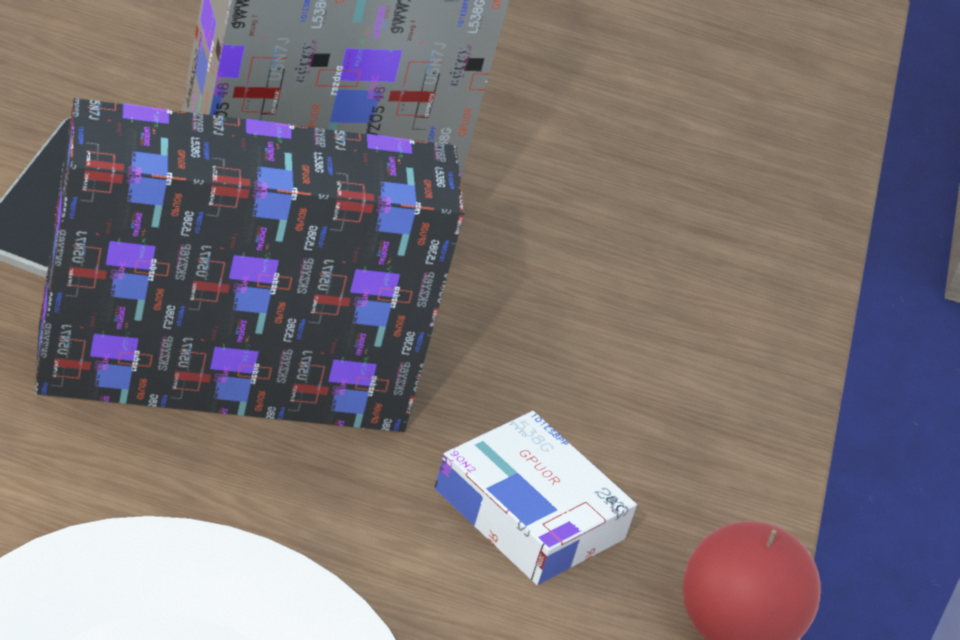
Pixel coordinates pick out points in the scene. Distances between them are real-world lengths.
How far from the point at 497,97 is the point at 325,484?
399 mm

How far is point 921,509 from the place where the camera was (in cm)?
273.7

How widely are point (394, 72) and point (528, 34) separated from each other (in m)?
0.33

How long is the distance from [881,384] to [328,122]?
4.428 feet

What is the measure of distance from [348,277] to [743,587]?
266 millimetres

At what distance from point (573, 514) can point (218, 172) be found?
0.874ft

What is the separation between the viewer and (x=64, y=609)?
143.6 cm

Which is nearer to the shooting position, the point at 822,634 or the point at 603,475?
the point at 603,475

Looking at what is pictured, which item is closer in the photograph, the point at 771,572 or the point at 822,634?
the point at 771,572

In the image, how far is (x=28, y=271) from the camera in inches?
64.36

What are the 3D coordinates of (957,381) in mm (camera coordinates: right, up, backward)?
(484, -62, -2897)

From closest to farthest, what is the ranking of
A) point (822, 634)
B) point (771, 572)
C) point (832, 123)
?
1. point (771, 572)
2. point (832, 123)
3. point (822, 634)

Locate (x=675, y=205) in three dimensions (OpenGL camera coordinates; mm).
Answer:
(124, 73, -1819)

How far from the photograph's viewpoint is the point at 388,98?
1.62 metres

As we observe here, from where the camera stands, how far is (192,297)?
152.4cm

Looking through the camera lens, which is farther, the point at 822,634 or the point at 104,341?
the point at 822,634

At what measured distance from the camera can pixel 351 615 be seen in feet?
4.79

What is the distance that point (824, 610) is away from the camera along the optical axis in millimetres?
2603

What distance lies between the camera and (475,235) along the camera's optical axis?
175.1cm

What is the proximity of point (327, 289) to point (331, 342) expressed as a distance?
0.04 metres

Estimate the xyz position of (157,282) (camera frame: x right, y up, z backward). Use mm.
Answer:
(-171, 20, -1515)

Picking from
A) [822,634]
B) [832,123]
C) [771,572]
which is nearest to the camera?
[771,572]

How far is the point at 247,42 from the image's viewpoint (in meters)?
1.57
